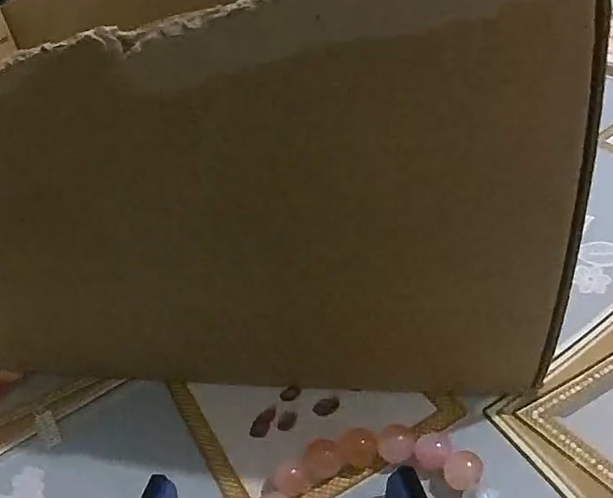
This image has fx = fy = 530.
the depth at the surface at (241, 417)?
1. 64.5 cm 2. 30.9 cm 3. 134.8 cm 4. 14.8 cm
4.
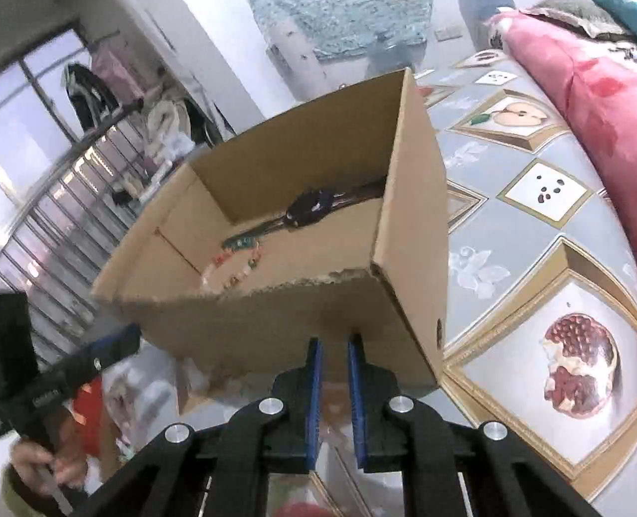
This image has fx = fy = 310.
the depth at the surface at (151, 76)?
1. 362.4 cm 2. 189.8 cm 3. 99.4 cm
2.
